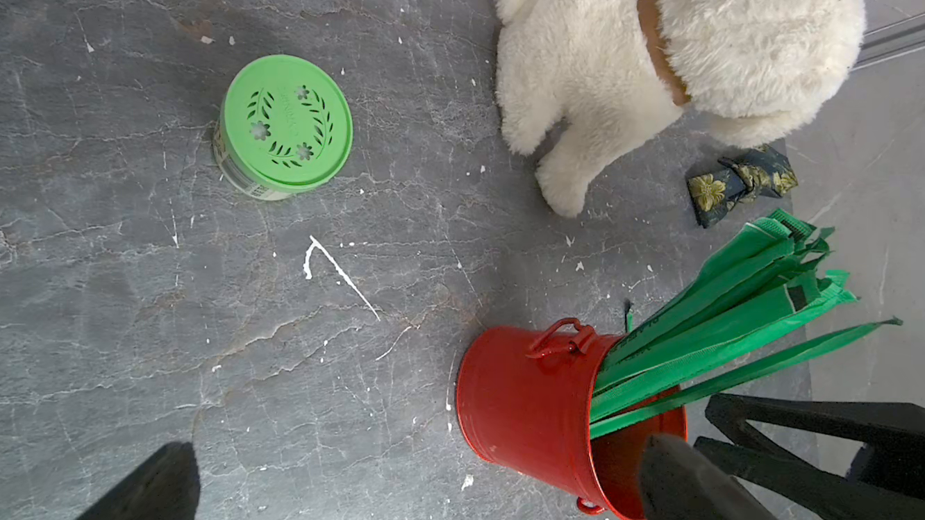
Operator: Scanning the photo from left to right, which object comes up first: the white plush dog seen at (753, 19) or the green-lidded jar seen at (285, 119)?
Robot: The green-lidded jar
Operator: Suppose the white plush dog seen at (753, 19) gets flicked horizontally so it crosses the whole picture before leaving. Does it go left or right?
Robot: Left
Operator: After a horizontal flip of this frame, like a selfie preview, where would the green-lidded jar seen at (285, 119) appear: right or left?
Robot: Right
